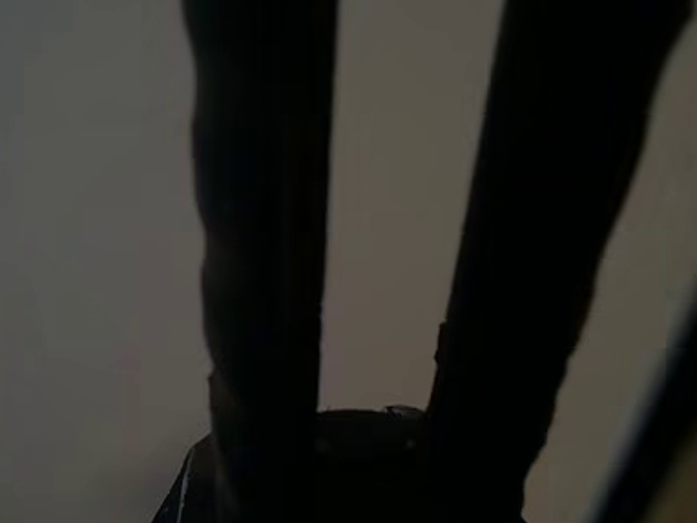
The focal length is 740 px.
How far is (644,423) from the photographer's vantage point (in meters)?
0.49

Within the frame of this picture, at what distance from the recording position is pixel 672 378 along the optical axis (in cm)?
47.0

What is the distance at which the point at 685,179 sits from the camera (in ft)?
1.27

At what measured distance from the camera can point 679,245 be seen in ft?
1.35

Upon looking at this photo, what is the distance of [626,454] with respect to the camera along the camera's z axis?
50.1 cm

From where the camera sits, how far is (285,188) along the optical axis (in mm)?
72

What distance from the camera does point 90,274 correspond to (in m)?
0.37

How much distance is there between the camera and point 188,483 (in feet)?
0.25
